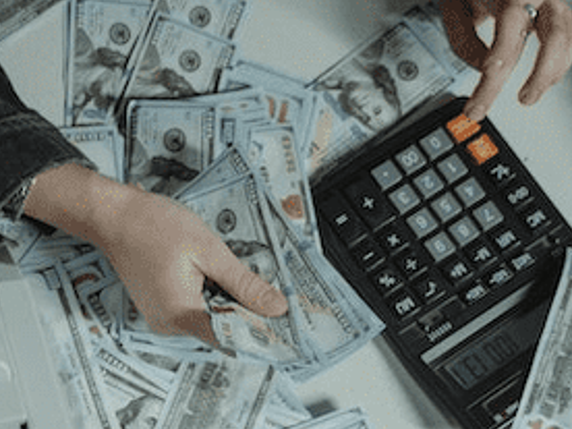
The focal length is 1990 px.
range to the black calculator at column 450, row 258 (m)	1.25
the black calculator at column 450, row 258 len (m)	0.20
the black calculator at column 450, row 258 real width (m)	0.14
